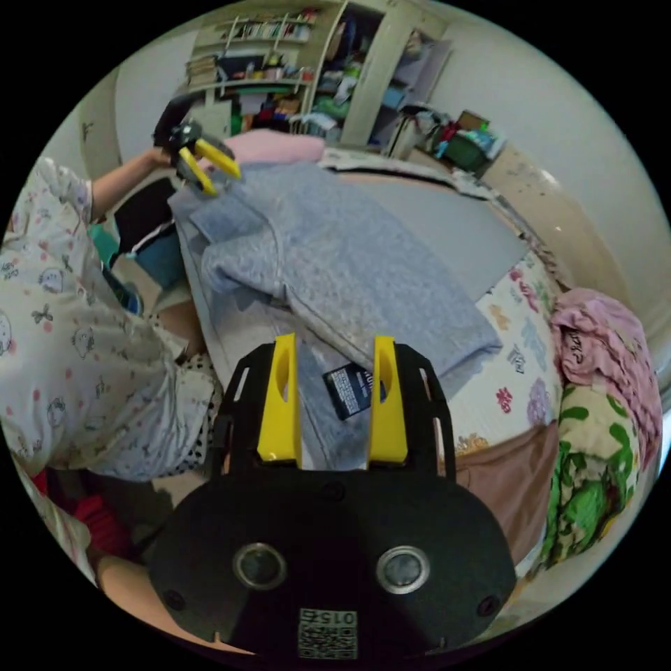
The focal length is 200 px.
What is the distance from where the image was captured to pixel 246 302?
25.2 centimetres

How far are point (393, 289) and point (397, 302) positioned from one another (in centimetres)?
2.4

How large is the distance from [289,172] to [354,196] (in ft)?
0.60

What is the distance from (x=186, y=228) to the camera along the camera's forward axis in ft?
0.95

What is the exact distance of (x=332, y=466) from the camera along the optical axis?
200mm

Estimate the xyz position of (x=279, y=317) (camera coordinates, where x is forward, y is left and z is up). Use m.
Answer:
(0.252, 0.075, 0.031)

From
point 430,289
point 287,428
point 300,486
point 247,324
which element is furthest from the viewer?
point 430,289

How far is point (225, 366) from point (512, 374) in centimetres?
53.6

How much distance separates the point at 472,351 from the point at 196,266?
49.2cm

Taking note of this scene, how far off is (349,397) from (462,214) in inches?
34.09

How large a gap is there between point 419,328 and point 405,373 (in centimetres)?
22.8

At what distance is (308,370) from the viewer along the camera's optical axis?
0.774 ft

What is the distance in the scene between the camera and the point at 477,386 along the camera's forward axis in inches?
11.69

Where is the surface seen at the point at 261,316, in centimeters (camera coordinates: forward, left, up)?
(24.9, 9.9, 3.3)

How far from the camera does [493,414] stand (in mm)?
281

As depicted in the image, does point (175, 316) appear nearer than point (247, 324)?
No

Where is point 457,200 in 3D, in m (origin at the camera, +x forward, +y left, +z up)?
(0.711, -0.584, 0.677)

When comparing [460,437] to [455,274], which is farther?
[455,274]

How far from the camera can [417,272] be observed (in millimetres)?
346

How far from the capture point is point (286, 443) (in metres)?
0.06

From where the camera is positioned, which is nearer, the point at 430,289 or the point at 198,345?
the point at 430,289

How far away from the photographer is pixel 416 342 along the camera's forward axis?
0.923 feet

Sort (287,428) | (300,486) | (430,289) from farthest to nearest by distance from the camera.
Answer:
(430,289) → (287,428) → (300,486)
